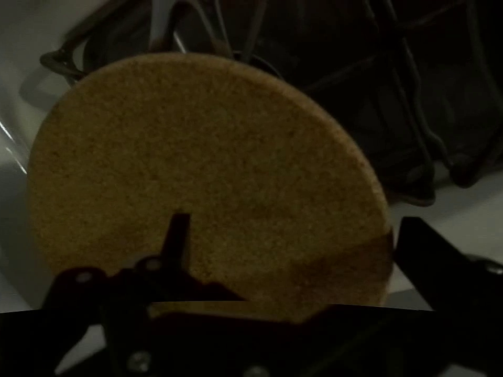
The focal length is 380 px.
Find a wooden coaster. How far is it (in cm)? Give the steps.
Location: (179, 132)
Edge pixels: (34, 143), (386, 215)
Span in pixels = sqrt((386 - 34)**2 + (215 - 143)**2) = 359 px
Physical span ~ 16.4 cm
Distance = focal length * physical span / span in pixels = 380 * 16.4 / 359 = 17.4 cm
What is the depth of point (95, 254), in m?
0.21
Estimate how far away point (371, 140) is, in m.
0.27
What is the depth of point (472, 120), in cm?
23.8
